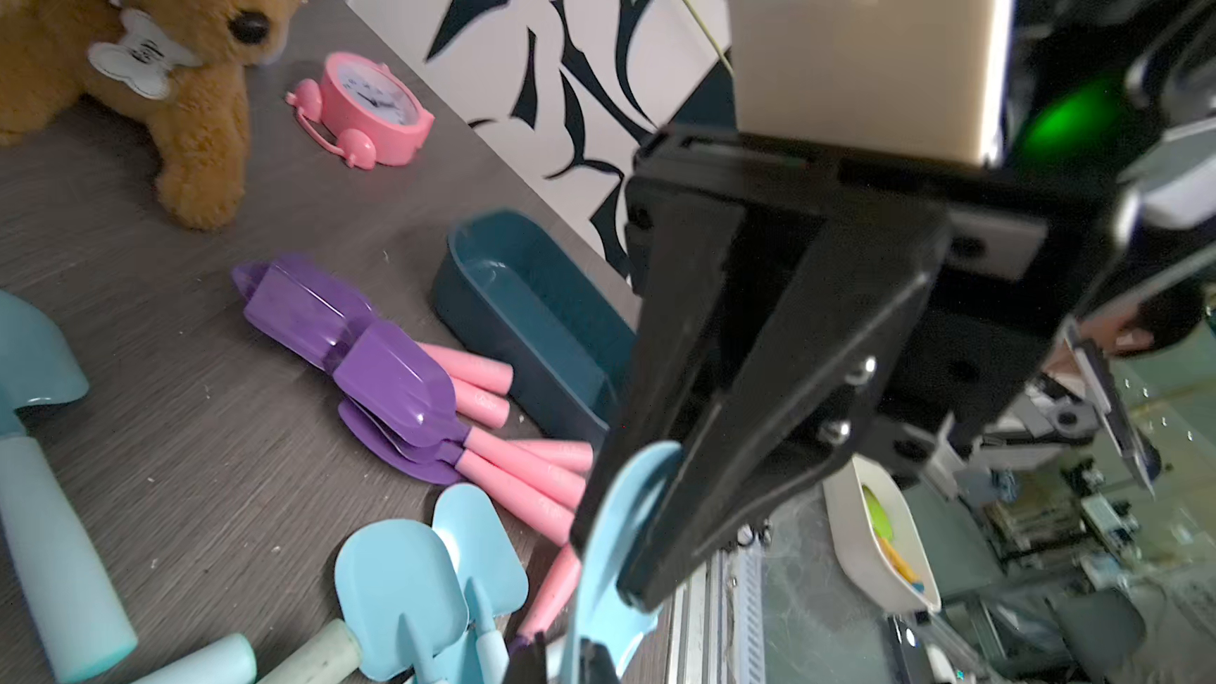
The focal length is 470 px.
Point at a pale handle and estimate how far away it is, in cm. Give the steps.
Position in the image: (86, 635)
Opposite edges: (8, 438), (101, 671)
Size in pixels = √((101 - 8)² + (671 - 438)²) = 251 px
Physical size ≈ 10.4 cm
Distance from the camera = focal length × physical size / size in pixels = 470 × 10.4 / 251 = 19.5 cm
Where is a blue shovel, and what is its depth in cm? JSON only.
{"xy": [2, 356], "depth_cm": 22.1}
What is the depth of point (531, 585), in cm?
36.0
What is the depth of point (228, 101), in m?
0.32
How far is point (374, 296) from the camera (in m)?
0.41
